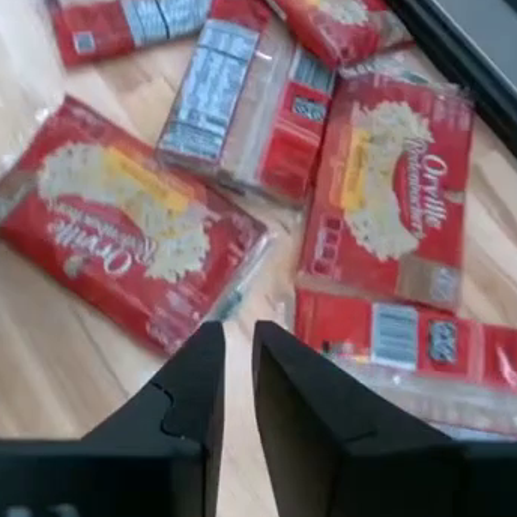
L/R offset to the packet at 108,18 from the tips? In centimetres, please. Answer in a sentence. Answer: The off-center distance of the packet at 108,18 from the gripper centerline is 7.1 cm left.
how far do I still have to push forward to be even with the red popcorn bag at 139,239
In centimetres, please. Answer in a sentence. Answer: The approach depth from the fingertips to the red popcorn bag at 139,239 is about 18.4 cm.
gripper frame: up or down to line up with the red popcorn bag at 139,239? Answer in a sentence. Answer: To aim directly at the red popcorn bag at 139,239, the end effector must shift, in its own frame, down.
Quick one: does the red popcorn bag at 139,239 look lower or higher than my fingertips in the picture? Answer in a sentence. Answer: The red popcorn bag at 139,239 is higher in the picture.
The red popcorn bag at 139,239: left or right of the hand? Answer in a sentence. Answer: In the photo, the red popcorn bag at 139,239 is found to the left of the gripper.
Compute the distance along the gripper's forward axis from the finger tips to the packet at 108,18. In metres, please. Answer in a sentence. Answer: In the gripper's forward direction, the gap from the tips to the packet at 108,18 measures 0.288 m.
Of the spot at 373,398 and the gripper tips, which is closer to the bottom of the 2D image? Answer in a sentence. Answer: The spot at 373,398 is closer to the bottom edge than the gripper tips.
